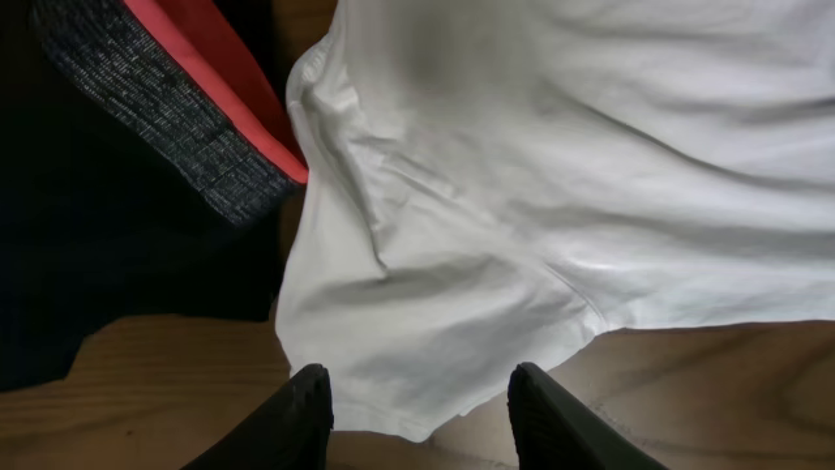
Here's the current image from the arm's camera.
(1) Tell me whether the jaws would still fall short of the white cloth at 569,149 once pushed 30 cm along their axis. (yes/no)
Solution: no
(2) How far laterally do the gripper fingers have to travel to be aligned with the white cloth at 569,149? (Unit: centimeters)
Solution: right 7.8 cm
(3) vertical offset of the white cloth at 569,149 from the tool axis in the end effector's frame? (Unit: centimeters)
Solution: up 1.5 cm
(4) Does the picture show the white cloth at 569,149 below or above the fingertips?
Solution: above
